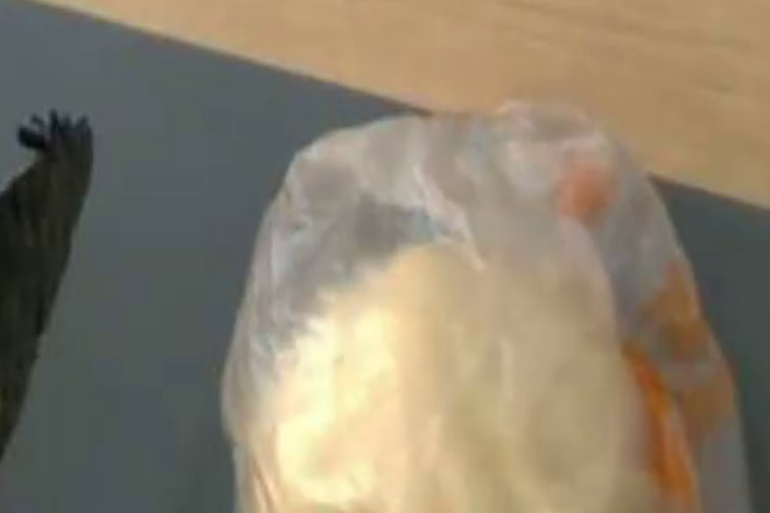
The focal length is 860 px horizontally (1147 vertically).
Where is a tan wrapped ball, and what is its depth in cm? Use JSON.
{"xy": [487, 431], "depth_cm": 13.7}
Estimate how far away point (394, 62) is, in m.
0.29
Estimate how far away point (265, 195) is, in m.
0.26
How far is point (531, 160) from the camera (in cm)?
16.0
